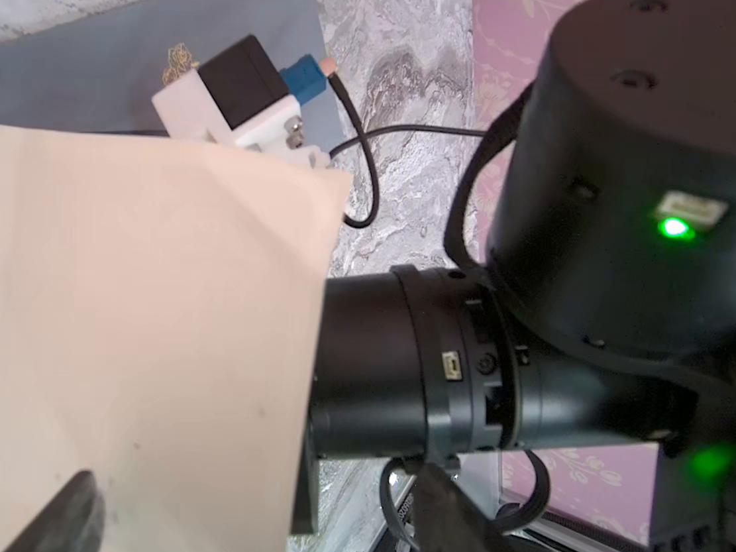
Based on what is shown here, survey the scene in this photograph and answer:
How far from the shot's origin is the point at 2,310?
0.367ft

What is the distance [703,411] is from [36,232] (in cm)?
18.5

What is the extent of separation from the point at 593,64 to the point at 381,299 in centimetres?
7.8

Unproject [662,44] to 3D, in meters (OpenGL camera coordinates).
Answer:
(0.053, 0.041, -0.096)

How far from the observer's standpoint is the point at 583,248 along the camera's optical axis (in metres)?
0.098

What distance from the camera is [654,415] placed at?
144mm

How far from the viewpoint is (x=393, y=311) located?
14.3 centimetres

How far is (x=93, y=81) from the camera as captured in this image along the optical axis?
0.152m

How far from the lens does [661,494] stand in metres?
0.155

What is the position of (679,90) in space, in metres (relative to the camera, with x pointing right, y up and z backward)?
(0.050, 0.030, -0.087)

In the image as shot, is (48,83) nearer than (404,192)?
Yes

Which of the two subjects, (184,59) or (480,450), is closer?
(480,450)

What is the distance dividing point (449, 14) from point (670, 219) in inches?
16.49

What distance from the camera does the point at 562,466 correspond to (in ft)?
2.479

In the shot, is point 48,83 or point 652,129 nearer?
point 652,129

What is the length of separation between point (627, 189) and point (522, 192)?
0.075 feet

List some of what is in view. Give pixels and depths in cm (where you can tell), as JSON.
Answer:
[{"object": "grey-blue envelope", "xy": [76, 67], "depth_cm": 14.5}, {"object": "raised paper", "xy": [110, 293]}]

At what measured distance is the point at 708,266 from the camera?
0.297ft
